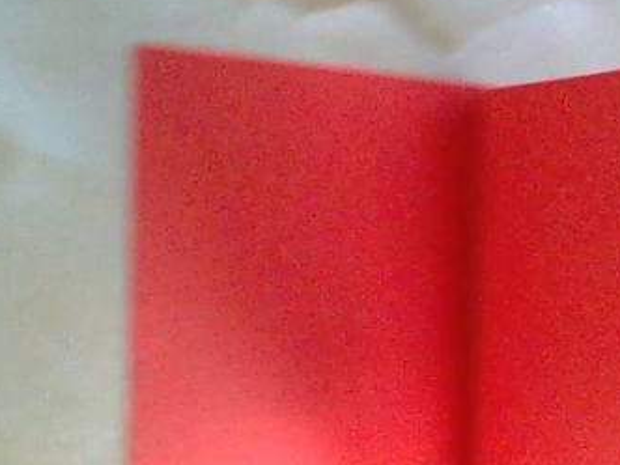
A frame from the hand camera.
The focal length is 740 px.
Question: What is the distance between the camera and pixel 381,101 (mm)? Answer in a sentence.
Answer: The depth is 109 millimetres.

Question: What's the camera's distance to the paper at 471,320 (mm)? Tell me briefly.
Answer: 128 millimetres from the camera.

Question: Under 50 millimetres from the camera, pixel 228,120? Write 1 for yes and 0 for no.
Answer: 0

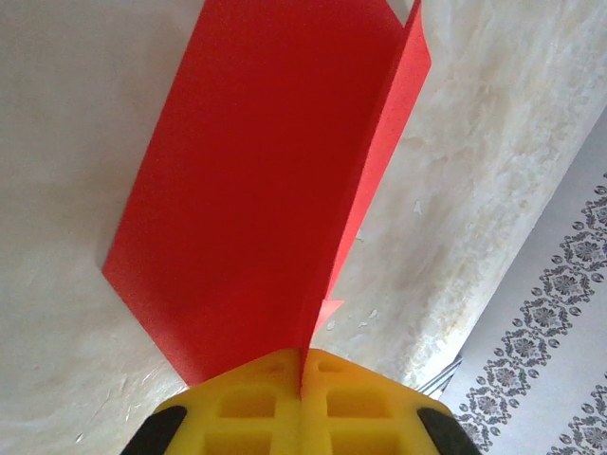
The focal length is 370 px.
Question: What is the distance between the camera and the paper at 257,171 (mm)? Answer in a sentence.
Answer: The depth is 104 millimetres.

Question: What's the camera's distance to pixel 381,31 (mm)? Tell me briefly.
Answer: 114 millimetres from the camera.

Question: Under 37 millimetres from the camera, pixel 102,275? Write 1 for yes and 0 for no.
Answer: 0

